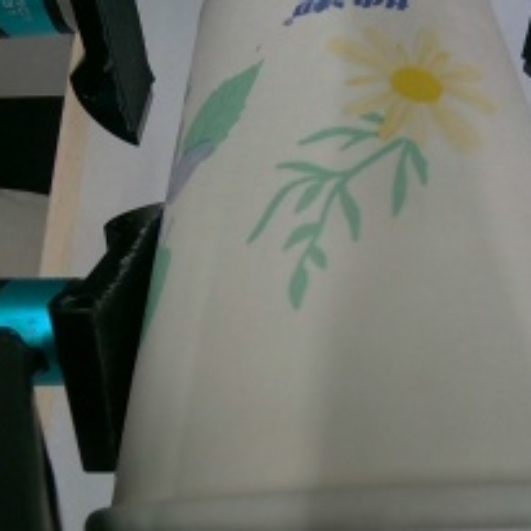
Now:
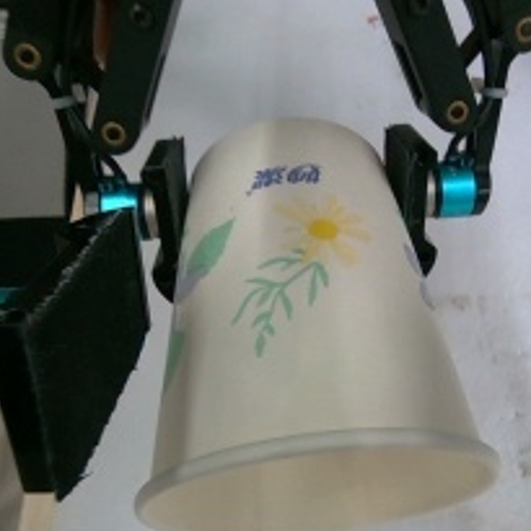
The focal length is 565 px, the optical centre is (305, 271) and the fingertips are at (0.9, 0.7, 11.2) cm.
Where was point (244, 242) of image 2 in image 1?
[277, 100]
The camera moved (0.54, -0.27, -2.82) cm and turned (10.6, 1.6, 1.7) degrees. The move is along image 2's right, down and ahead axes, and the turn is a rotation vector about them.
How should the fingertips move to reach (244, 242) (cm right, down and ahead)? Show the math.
In image 1: (277, 100)
Lens distortion: small
Corrected for the turn = (277, 100) rotated by (-10.6, -1.6, -1.7) degrees = (259, 210)
Shift in y = 210 − 242 = -32 px
Pixels from centre = 210 − 271 = -61 px
Depth = (focal length × move down − pixels from centre × move ahead) ÷ shift = (565 × (-0.27) − (-61) × (-2.82)) ÷ (-32) = (-152.55 − 172.02) ÷ (-32) = -324.57 ÷ (-32) = 10.1 cm
Right of the camera = (x − centre x) × depth ÷ focal length = (244 − 305) × 10.1 ÷ 565 = -1.1 cm
Down from the camera = (y − centre y) × depth ÷ focal length = (242 − 271) × 10.1 ÷ 565 = -0.5 cm
From the fingertips = (right, down, depth) − fingertips = (-1.1, -0.5, 10.1) − (0.9, 0.7, 11.2) = (-2.0, -1.2, -1.1) cm
Would closing now pinch that exact spot? maybe
